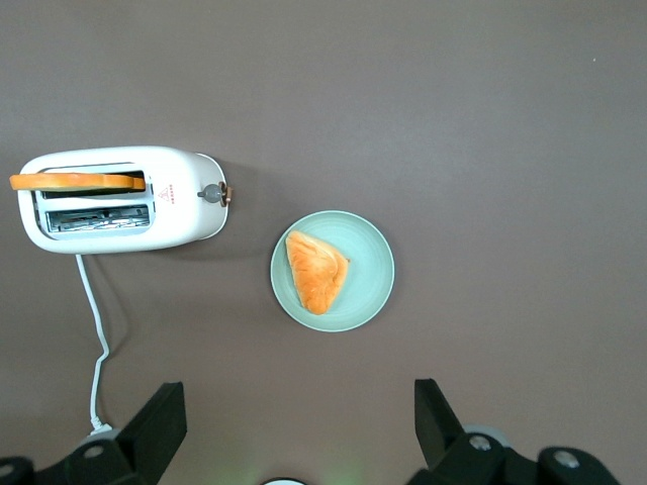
Query: Where in the image do you see a cream-white toaster, and how far from the camera (in centimetres)? Not visible? Then just say 'skip'.
Result: [181, 216], 48.3 cm
Query: If I'm looking through this camera, how far away is the surface at [392, 261]? Use a full sentence.
Result: The camera is separated from the surface at [392, 261] by 63.3 cm.
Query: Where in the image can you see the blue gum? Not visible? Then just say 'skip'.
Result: skip
Query: Camera distance of the green plate? Use a full sentence. Not visible? Then just say 'skip'.
Result: The image puts the green plate at a depth of 64.1 cm.
Query: At which pixel can you see the golden pastry, and how far away, in centimetres? Not visible? Then just say 'skip'.
Result: [314, 272], 60.1 cm
Query: So how far is the surface at [513, 168] from the surface at [474, 19]? Use a full sentence.
Result: The distance separating the surface at [513, 168] and the surface at [474, 19] is roughly 24.1 cm.
